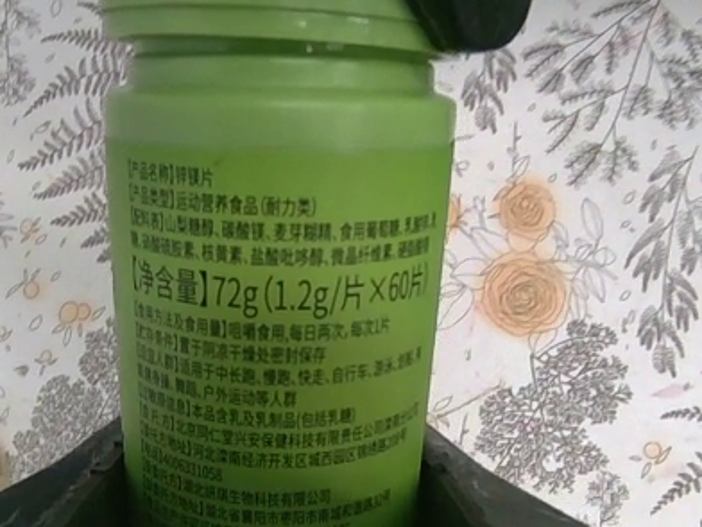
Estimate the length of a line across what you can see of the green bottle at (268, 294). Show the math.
Actual size ~ 4.5 cm
Edge pixels: (113, 300), (439, 288)
Size in the image = sqrt((439 - 113)**2 + (300 - 288)**2) = 326 px
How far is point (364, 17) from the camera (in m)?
0.078
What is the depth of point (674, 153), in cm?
33.3
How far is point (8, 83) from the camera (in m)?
0.376
